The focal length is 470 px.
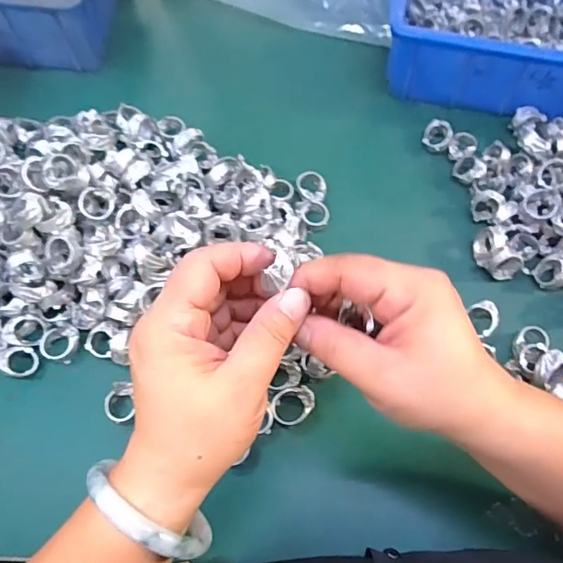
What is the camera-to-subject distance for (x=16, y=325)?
356mm

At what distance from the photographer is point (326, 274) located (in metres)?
0.216

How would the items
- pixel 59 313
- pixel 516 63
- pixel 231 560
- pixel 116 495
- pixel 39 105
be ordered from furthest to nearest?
1. pixel 39 105
2. pixel 516 63
3. pixel 59 313
4. pixel 231 560
5. pixel 116 495

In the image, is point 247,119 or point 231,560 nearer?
point 231,560

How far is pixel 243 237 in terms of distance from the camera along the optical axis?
36.0 centimetres

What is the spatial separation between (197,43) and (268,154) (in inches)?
6.11

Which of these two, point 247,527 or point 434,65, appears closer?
point 247,527

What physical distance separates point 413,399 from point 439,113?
0.359 metres

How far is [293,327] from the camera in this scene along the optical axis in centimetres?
21.6

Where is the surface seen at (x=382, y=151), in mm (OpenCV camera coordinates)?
(97, -117, 459)

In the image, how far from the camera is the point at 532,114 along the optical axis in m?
0.446

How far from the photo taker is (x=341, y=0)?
486 mm

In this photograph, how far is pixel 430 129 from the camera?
17.70 inches

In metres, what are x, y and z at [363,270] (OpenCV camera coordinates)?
(0.037, -0.003, 0.208)

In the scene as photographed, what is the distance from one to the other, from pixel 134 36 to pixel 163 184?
9.01 inches

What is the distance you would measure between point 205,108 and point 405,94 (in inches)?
7.60

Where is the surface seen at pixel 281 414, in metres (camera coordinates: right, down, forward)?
(0.000, 0.100, 0.334)

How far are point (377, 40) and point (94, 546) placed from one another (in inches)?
19.73

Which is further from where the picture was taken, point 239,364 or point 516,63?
point 516,63

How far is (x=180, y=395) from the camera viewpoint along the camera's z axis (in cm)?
19.1

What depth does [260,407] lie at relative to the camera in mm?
201

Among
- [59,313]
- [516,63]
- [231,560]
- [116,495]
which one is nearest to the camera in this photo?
[116,495]

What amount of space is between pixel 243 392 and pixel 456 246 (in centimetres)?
28.0
